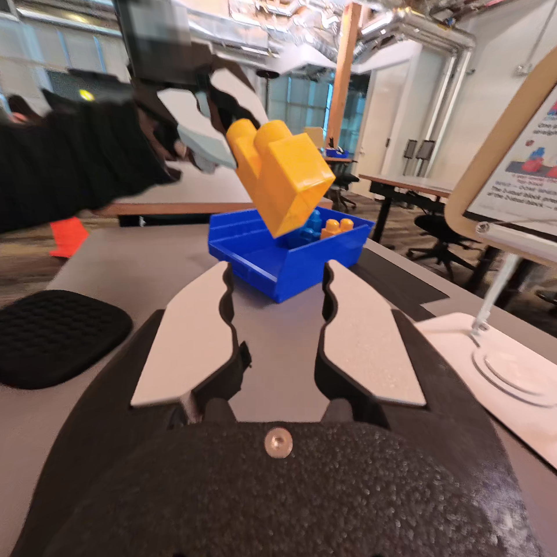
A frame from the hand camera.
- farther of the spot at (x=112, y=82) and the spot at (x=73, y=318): spot at (x=112, y=82)
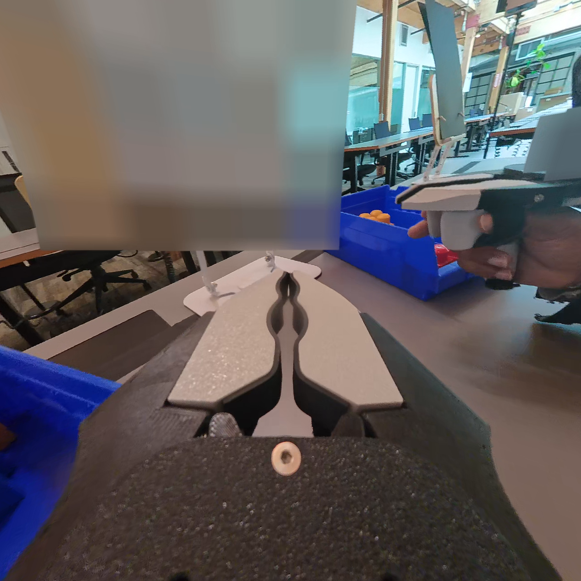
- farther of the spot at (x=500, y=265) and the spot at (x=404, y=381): spot at (x=500, y=265)
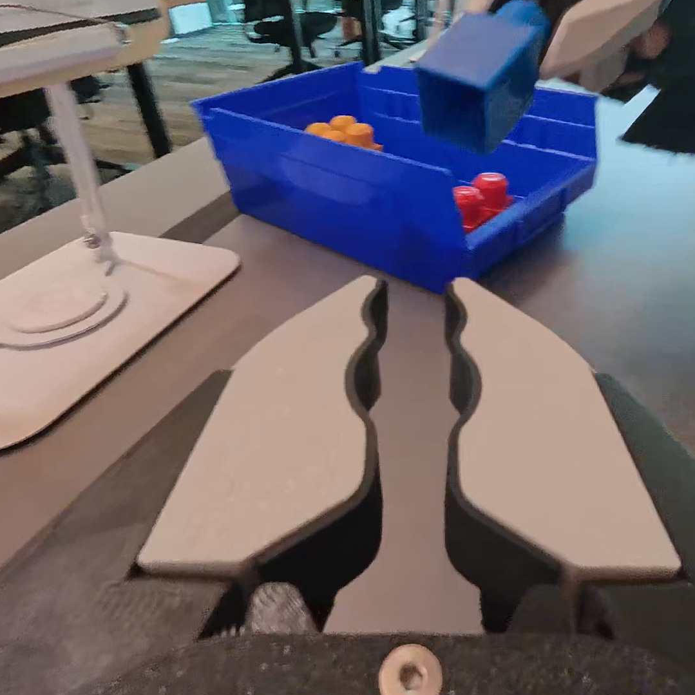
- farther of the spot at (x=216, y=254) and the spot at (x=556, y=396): spot at (x=216, y=254)
